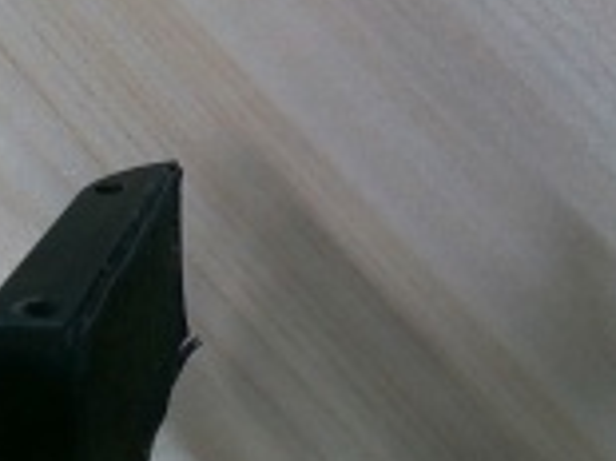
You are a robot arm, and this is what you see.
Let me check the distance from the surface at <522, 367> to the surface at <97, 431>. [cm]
6.6
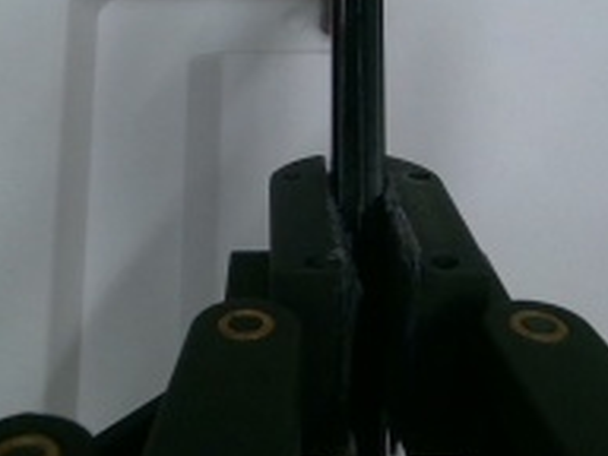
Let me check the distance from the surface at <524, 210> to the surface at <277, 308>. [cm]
9.7
